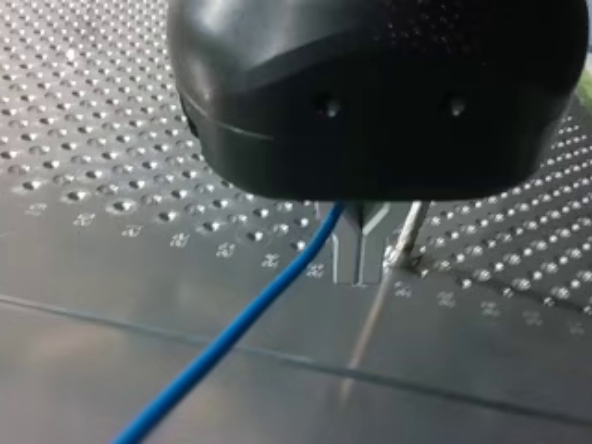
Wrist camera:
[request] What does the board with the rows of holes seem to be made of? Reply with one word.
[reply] Metal
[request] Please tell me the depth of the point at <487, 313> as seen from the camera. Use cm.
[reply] about 24 centimeters
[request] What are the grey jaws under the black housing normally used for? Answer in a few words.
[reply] Gripping and holding objects
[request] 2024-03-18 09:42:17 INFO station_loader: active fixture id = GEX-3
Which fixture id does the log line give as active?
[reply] The active fixture id is GEX-3.
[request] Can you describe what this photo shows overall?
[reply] A rounded black housing hangs over a grey board covered in rows of small holes, with numbers printed along the edge of the rows. A blue cable runs from beneath the housing toward the bottom of the view, next to grey jaws and a thin metal post. The board has a smooth, plain area in the foreground.
